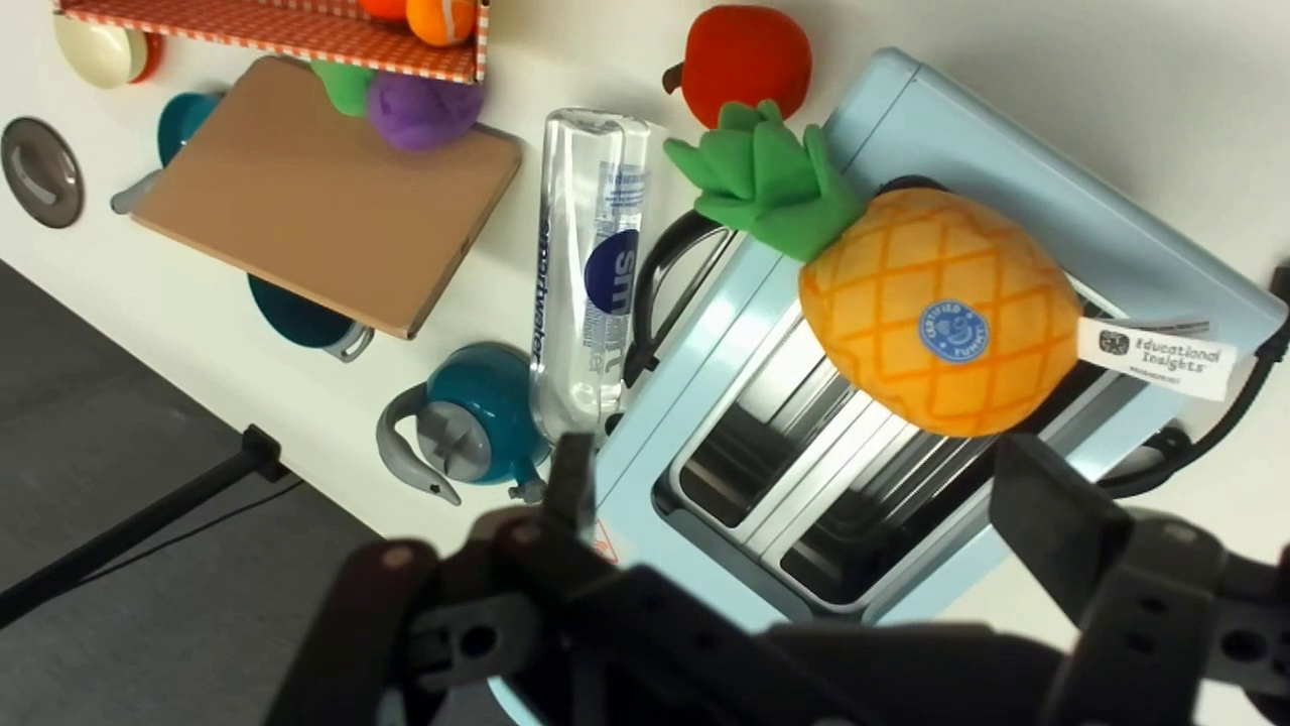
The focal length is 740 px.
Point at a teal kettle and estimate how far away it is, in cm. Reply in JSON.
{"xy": [484, 402], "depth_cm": 59.0}
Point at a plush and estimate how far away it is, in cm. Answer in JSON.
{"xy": [938, 313], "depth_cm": 26.1}
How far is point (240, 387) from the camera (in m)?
0.79
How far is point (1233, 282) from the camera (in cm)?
27.4
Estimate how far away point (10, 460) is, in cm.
121.9
